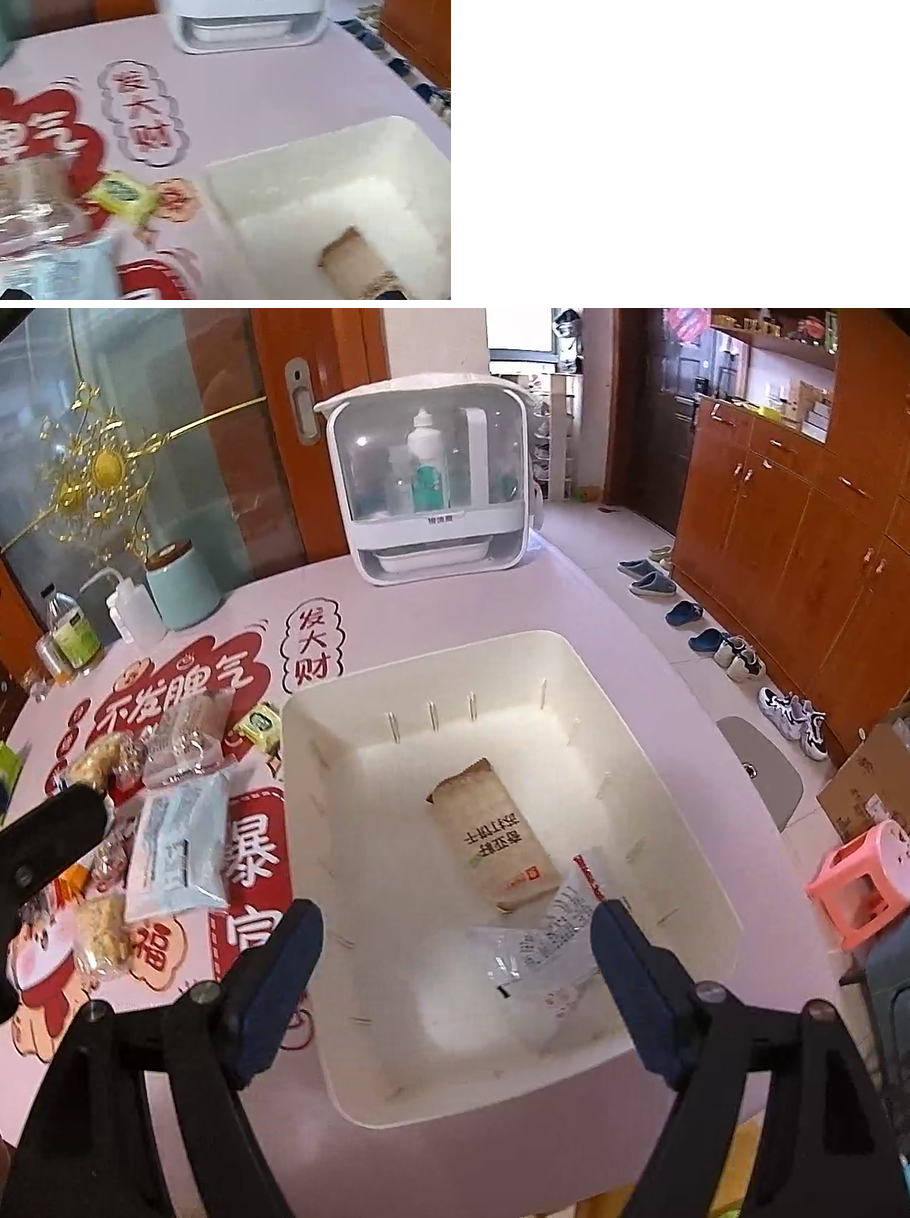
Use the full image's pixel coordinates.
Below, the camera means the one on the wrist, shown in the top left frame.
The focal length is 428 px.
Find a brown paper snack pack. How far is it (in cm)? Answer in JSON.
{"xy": [361, 270], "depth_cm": 36.5}
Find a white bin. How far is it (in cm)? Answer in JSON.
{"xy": [312, 152], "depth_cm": 38.3}
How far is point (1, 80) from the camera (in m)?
0.56
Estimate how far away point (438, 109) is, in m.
1.65
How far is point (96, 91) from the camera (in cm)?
54.6
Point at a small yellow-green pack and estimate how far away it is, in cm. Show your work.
Pixel: (125, 193)
Opposite edges: (98, 182), (154, 213)
Apparent span = √((154 − 98)² + (213 − 182)²) = 64 px
Actual span ≈ 6.5 cm
Distance from the camera = focal length × actual span / apparent span = 428 × 6.5 / 64 = 43.5 cm
